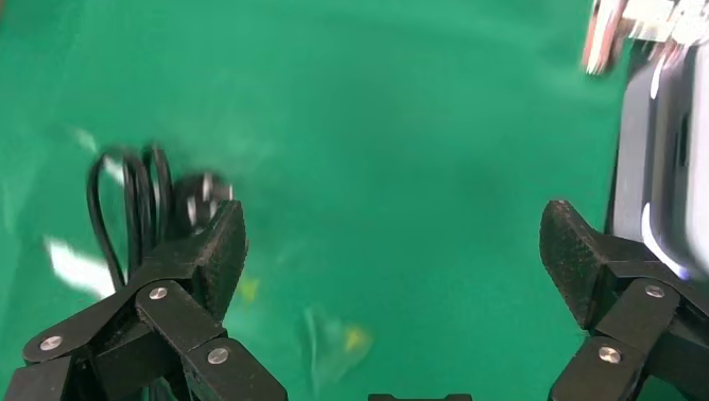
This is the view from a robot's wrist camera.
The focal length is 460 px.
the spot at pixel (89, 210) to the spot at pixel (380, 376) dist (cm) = 20.4
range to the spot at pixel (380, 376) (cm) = 27.7
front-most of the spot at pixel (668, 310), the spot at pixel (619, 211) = spot at pixel (668, 310)
